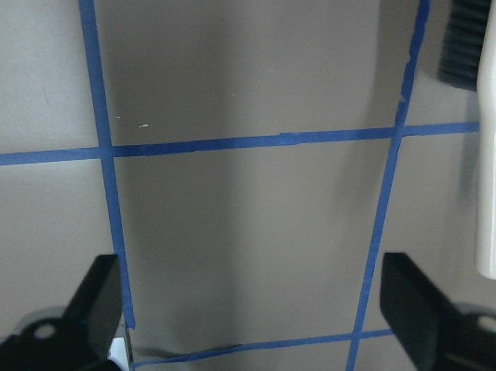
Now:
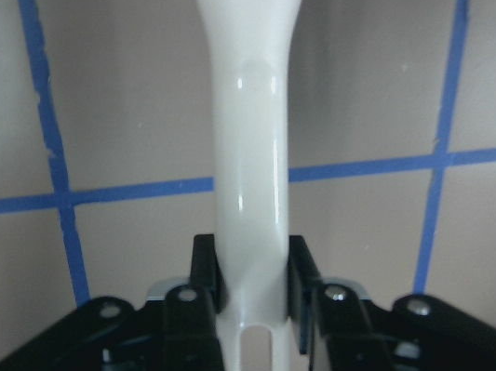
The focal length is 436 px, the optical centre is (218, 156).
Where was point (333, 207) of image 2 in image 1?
out of view
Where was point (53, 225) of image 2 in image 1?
[382, 151]
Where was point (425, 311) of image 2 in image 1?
on the gripper
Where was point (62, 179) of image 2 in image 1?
[401, 118]
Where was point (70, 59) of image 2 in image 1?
[438, 31]
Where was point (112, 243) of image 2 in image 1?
[415, 165]
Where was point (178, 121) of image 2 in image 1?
hidden
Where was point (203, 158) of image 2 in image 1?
out of view
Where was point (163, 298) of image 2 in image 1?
on the gripper
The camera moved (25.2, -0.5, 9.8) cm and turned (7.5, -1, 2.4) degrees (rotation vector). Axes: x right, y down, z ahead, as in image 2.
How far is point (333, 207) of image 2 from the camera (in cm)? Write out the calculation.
Match in image 1: out of view, so can't triangulate
Depth: about 29.4 cm
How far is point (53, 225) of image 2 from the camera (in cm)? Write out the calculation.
Match in image 1: (382, 151)
Lens distortion: small
Without the rotation = (382, 151) rotated by (-7.5, 1, -2.4) degrees = (393, 201)
Shift in x = 393 - 53 = 340 px
Pixels from centre = 393 - 218 = 175 px
Depth = (focal length * move right - pixels from centre * move ahead) / shift = (436 * 25.2 - 175 * 9.8) / 340 = (10987.2 - 1715) / 340 = 9272.2 / 340 = 27.3 cm
